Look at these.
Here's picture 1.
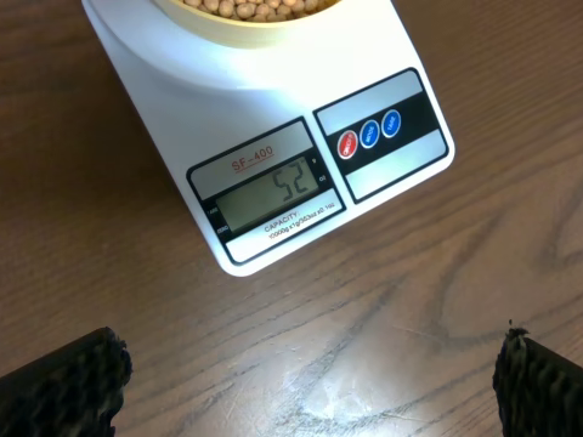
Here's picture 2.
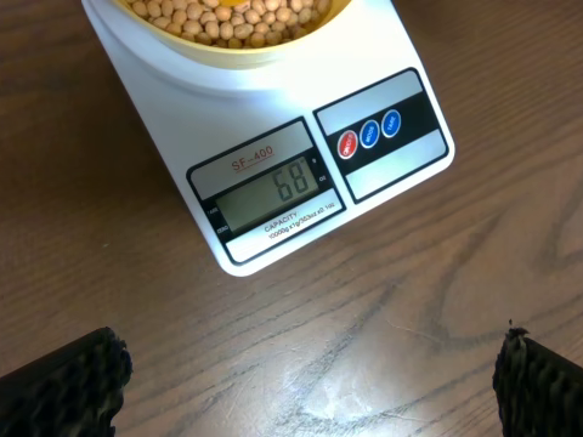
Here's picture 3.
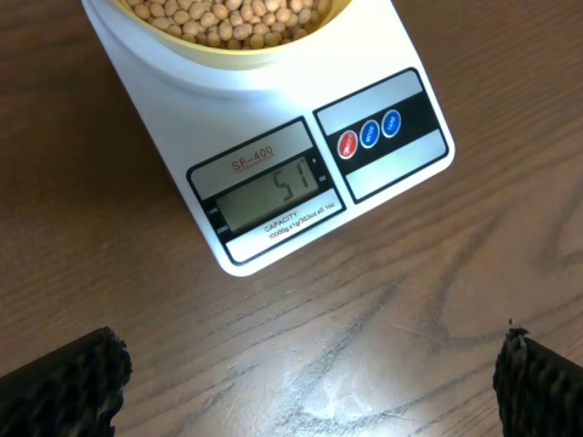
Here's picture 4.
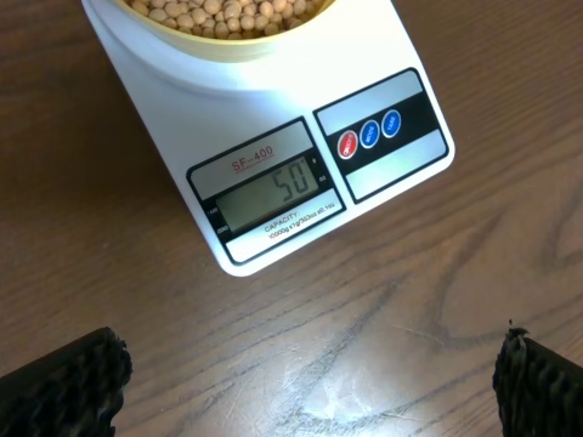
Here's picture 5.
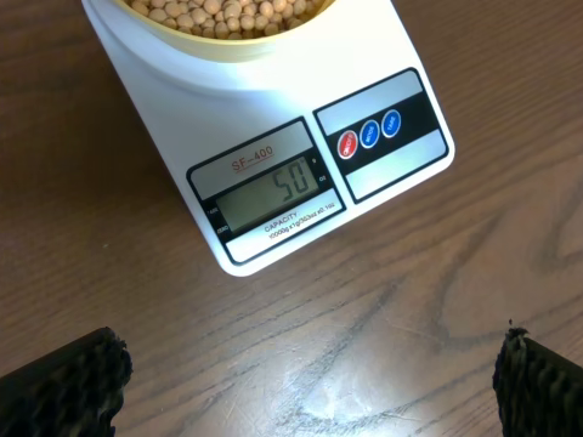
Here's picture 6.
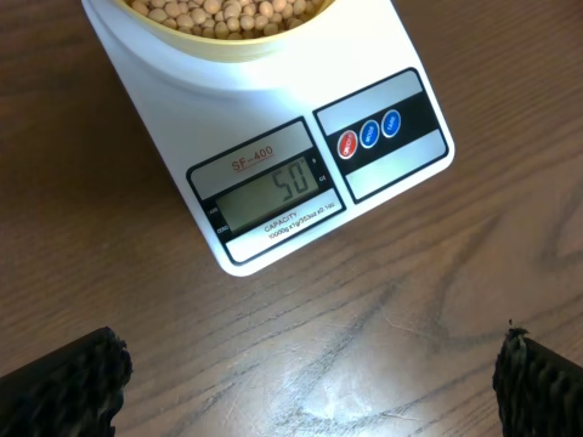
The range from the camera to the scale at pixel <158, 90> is nineteen centimetres.
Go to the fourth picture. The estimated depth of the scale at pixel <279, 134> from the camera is twenty-one centimetres.
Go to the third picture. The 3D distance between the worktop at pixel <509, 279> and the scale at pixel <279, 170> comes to sixteen centimetres.
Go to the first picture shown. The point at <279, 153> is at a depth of twenty-one centimetres.
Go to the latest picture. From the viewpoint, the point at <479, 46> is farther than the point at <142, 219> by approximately four centimetres.
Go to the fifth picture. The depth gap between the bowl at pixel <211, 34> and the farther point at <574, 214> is nine centimetres.
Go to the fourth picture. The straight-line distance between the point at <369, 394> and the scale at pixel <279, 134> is sixteen centimetres.
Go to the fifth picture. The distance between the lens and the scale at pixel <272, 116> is twenty centimetres.
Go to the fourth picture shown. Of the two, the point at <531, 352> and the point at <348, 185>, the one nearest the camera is the point at <531, 352>.
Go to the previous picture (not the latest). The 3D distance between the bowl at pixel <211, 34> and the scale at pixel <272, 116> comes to five centimetres.
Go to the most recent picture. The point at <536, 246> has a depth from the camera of twenty-five centimetres.
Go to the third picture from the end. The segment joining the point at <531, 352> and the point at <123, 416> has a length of twenty centimetres.
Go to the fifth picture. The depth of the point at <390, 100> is twenty-two centimetres.
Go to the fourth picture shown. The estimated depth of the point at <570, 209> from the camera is twenty-five centimetres.
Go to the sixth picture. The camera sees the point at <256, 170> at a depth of twenty centimetres.
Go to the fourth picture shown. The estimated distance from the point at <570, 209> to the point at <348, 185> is sixteen centimetres.
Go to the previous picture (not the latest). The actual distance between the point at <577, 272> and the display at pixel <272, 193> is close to twenty-one centimetres.
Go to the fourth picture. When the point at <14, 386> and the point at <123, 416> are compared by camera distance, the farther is the point at <123, 416>.
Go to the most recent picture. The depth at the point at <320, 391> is twenty-two centimetres.
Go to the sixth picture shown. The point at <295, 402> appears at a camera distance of twenty-two centimetres.
